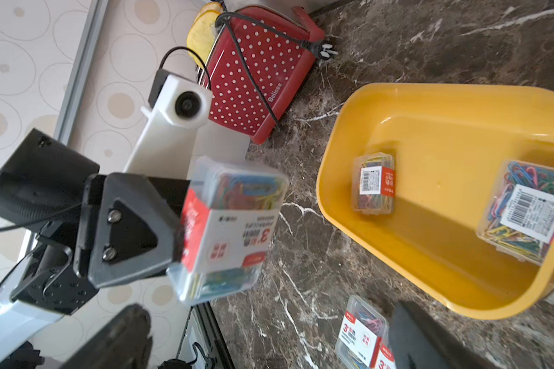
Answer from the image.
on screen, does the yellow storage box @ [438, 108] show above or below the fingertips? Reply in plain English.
The yellow storage box @ [438, 108] appears above the fingertips in the image.

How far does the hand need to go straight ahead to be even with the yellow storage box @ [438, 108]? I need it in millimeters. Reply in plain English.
The approach depth from the fingertips to the yellow storage box @ [438, 108] is about 234 mm.

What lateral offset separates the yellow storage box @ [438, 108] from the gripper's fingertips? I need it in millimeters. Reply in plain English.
The lateral shift required before the jaws line up with the yellow storage box @ [438, 108] is 177 mm right.

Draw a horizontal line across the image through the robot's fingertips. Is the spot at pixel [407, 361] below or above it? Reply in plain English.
In the image, the spot at pixel [407, 361] is below the robot's fingertips.

